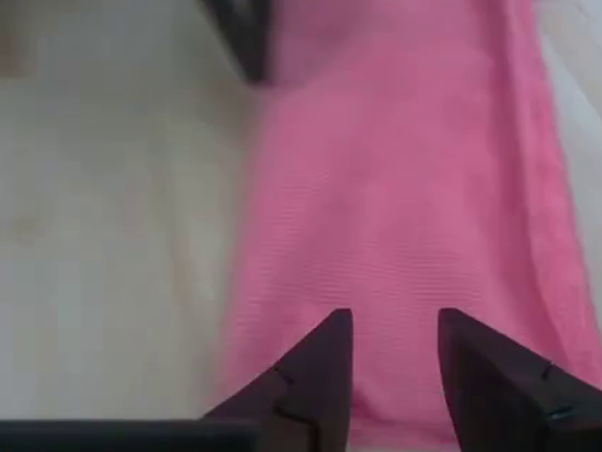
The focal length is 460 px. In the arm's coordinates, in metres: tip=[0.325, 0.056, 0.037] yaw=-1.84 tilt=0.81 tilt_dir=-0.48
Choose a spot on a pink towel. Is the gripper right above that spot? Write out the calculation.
Pink towel: pixel (408, 221)
Going straight down, the gripper lands at: (350, 363)
Offset right in the picture: about 0.024 m
Offset up in the picture: about 0.059 m
Picture right, in the arm's axes = (cos(yaw), sin(yaw)) = (cos(-1.84), sin(-1.84)) = (-0.266, -0.964)
Picture up, in the arm's axes = (-sin(yaw), cos(yaw)) = (0.964, -0.266)
Move = offset right * picture right + offset up * picture up = 0.024 * (-0.266, -0.964) + 0.059 * (0.964, -0.266) = (0.050, -0.039) m
Goal = tip + move = (0.325, 0.056) + (0.050, -0.039) = (0.375, 0.017) m
Distance to move = sqrt(0.050^2 + (-0.039)^2) = 0.063 m
Lined up (within 0.02 m)? 0.063 >= 0.02, so no
